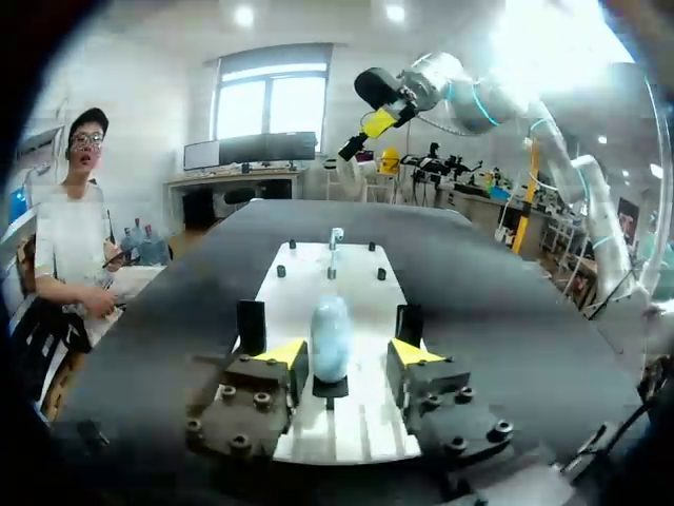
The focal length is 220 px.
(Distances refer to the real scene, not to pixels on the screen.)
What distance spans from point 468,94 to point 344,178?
3.608ft

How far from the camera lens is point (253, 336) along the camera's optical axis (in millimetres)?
145

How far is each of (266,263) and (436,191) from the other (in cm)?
180.0

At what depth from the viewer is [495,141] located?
2278 mm

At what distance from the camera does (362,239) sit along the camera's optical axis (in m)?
0.40

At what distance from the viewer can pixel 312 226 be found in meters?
0.45

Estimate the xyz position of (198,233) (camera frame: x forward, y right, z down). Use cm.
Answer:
(218.7, -175.1, -28.6)

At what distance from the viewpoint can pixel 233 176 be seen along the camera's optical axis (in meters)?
1.83

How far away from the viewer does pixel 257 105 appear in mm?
2197

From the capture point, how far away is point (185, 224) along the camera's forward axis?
91.29 inches

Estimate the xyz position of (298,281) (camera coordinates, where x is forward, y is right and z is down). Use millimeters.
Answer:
(248, -55, 28)

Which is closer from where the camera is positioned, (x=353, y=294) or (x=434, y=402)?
(x=434, y=402)

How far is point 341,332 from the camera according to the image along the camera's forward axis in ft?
0.37

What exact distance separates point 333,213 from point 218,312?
1.312 feet

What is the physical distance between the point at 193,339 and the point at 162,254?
188.9cm

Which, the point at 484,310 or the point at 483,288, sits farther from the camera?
the point at 483,288

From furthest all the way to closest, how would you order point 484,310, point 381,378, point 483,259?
point 483,259, point 484,310, point 381,378
